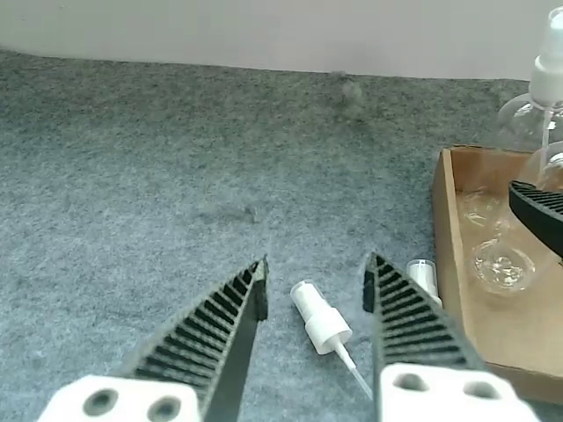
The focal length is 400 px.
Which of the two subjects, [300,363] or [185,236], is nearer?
[300,363]

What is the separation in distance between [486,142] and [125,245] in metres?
0.30

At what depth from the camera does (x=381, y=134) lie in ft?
1.14

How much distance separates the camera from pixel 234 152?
34.0 centimetres

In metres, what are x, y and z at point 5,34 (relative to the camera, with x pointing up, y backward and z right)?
(0.193, -0.432, -0.302)

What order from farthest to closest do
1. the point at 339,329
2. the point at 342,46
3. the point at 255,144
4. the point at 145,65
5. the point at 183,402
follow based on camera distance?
the point at 145,65 → the point at 342,46 → the point at 255,144 → the point at 339,329 → the point at 183,402

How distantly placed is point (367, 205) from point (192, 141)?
0.16 m

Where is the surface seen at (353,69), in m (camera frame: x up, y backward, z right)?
(0.144, -0.404, 0.072)

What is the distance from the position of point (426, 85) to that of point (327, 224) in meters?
0.20

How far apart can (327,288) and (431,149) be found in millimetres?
161

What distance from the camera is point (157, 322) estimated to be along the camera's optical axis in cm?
24.3

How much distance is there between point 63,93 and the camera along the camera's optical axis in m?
0.40

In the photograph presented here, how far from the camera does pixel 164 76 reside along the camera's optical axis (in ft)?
1.36

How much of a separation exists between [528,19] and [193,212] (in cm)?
33.3

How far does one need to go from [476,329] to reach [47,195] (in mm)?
316

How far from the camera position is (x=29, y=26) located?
421mm

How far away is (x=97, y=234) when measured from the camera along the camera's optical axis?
28.7 cm

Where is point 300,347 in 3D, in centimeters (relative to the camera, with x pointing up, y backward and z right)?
(-7.9, -23.0, 1.1)

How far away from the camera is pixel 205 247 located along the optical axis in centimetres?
27.7

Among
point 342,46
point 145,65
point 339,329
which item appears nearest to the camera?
point 339,329

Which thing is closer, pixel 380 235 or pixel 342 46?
pixel 380 235

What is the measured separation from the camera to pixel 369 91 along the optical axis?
15.31 inches

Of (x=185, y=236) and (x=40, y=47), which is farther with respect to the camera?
(x=40, y=47)
